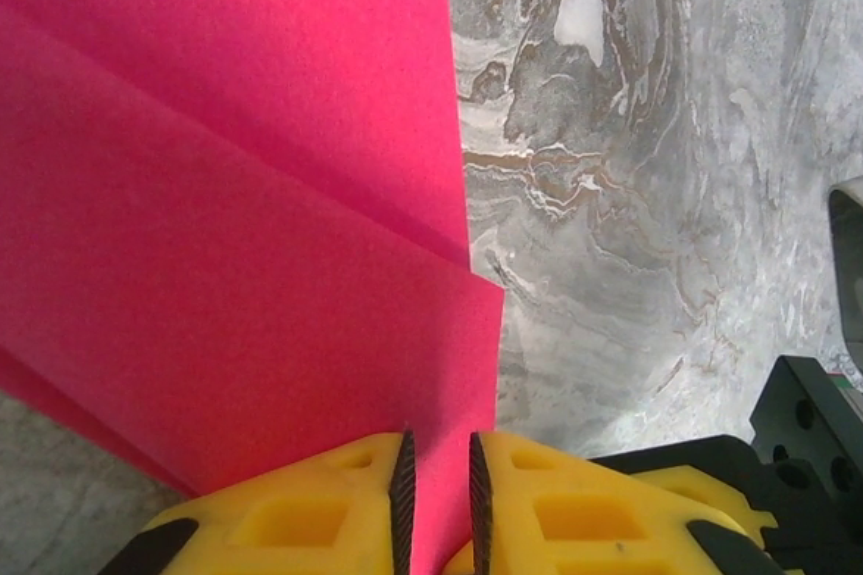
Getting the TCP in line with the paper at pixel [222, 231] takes 2.5 centimetres left and 4.6 centimetres up.
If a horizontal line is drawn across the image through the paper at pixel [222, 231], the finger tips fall below it.
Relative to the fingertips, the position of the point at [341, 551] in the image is lower.
